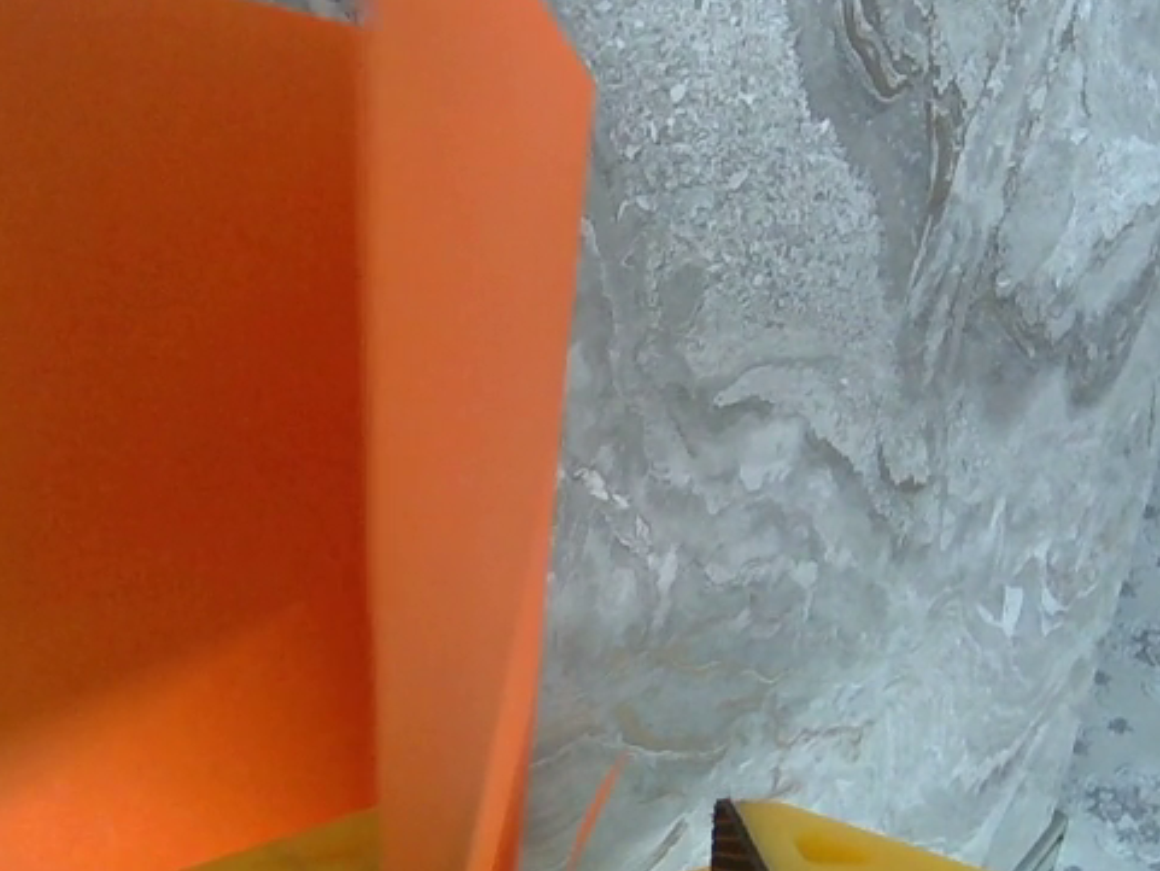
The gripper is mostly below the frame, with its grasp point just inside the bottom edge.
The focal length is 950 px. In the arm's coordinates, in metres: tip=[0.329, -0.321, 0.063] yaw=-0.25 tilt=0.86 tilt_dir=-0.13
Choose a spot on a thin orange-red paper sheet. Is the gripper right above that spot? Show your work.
Thin orange-red paper sheet: at (167, 512)
Spot straight below the gripper: (333, 700)
Gap right in the image ≈ -0.016 m
Gap up in the image ≈ 0.030 m
Image right, in the arm's axes = (cos(yaw), sin(yaw)) = (cos(-0.25), sin(-0.25)) = (0.969, -0.247)
Image up, in the arm's axes = (-sin(yaw), cos(yaw)) = (0.247, 0.969)
Move = gap right × image right + gap up × image up = -0.016 × (0.969, -0.247) + 0.030 × (0.247, 0.969) = (-0.008, 0.033) m
Target = tip + move = (0.329, -0.321) + (-0.008, 0.033) = (0.321, -0.288) m
Distance to move = √((-0.008)² + 0.033²) = 0.034 m
Lined up (within 0.02 m)? 0.034 ≥ 0.02, so no
